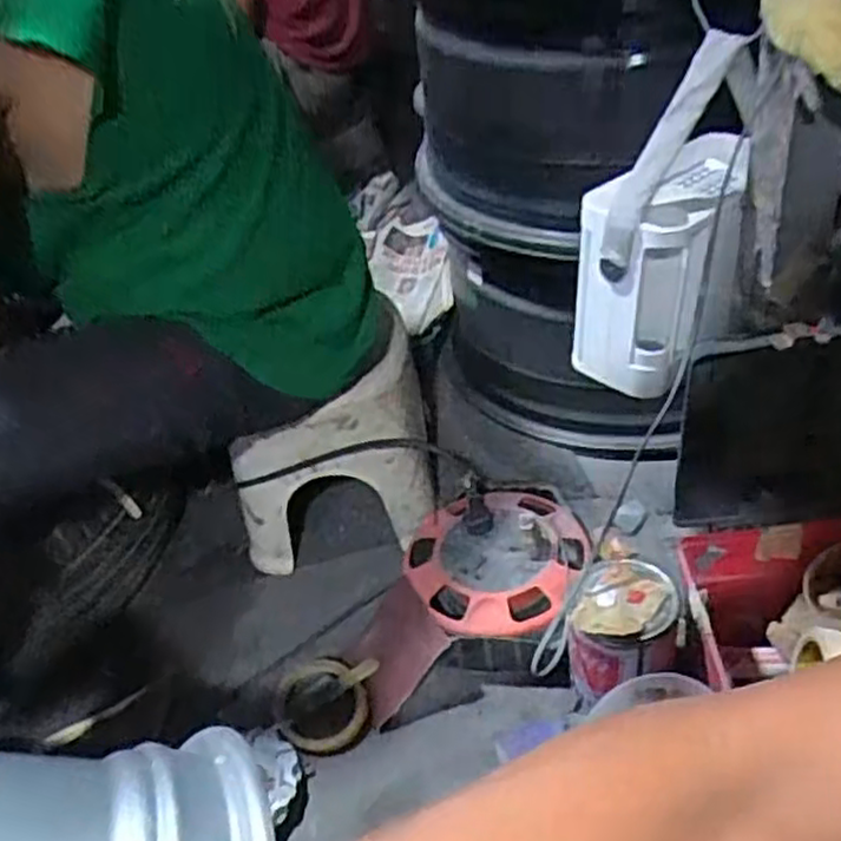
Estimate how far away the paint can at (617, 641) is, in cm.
84.0
